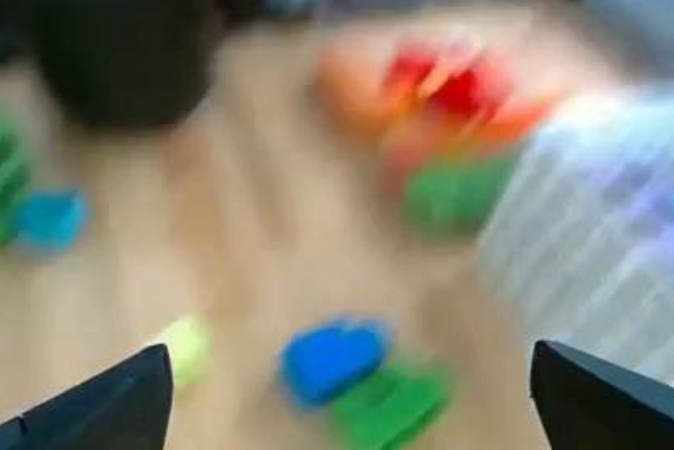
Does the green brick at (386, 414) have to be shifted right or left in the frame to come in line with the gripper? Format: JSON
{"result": "left"}

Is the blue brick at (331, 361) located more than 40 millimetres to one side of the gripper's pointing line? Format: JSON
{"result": true}

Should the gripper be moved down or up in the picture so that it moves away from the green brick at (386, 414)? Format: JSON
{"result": "up"}

